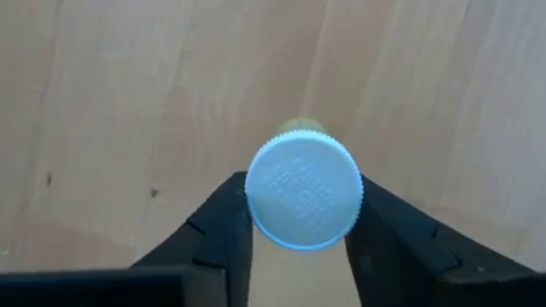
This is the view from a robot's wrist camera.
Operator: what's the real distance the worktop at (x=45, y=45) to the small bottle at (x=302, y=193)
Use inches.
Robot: 4.0
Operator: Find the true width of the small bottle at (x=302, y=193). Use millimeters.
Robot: 25
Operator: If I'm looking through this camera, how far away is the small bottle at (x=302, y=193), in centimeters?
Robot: 8.2
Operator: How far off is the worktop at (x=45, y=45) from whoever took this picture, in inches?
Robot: 5.2
